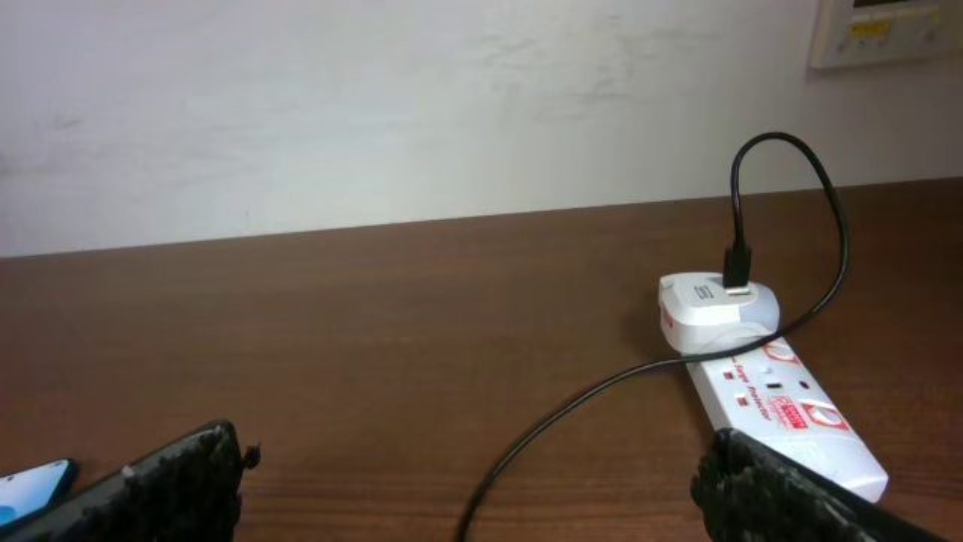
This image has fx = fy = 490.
[request] What left/right and up/down correction puts the phone at (32, 488) dead ahead of the jaws?
A: 28.4 cm left; 18.4 cm up B: 28.4 cm left; 18.4 cm down C: 28.4 cm right; 18.4 cm up D: 28.4 cm right; 18.4 cm down
[reply] B: 28.4 cm left; 18.4 cm down
[request] From the tips of the fingers, how far forward along the approach axis is the phone at (32, 488)?
A: 40.6 cm B: 9.1 cm C: 14.9 cm D: 24.6 cm
[reply] C: 14.9 cm
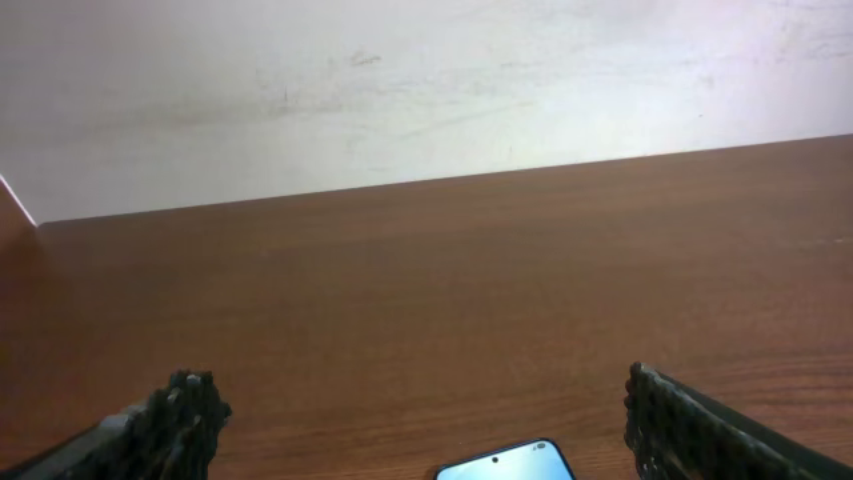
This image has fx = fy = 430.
[request] What left/right and up/down correction puts the phone dead ahead of the jaws?
A: 5.9 cm right; 14.8 cm up B: 5.9 cm right; 14.8 cm down C: 5.9 cm left; 14.8 cm up D: 5.9 cm left; 14.8 cm down
[reply] B: 5.9 cm right; 14.8 cm down
[request] From the tips of the fingers, how far forward along the approach axis is the phone?
A: 9.4 cm B: 20.0 cm
[reply] A: 9.4 cm
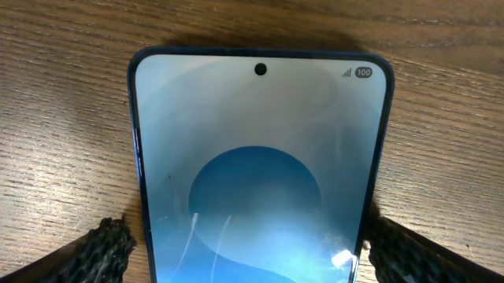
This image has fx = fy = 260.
[request] What left/right and up/down correction puts the phone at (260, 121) dead ahead of the jaws?
A: 0.3 cm right; 4.4 cm up B: 0.3 cm right; 4.4 cm down
[reply] A: 0.3 cm right; 4.4 cm up
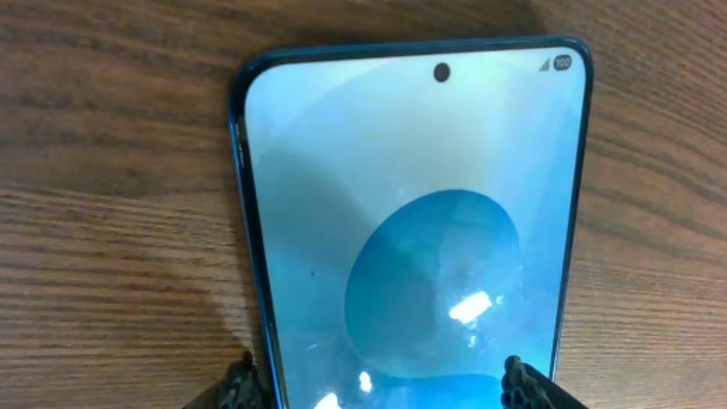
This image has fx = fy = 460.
[request] What left/right and up/down correction puts the phone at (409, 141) dead ahead of the jaws?
A: 0.6 cm right; 4.9 cm down B: 0.6 cm right; 4.9 cm up
[reply] B: 0.6 cm right; 4.9 cm up
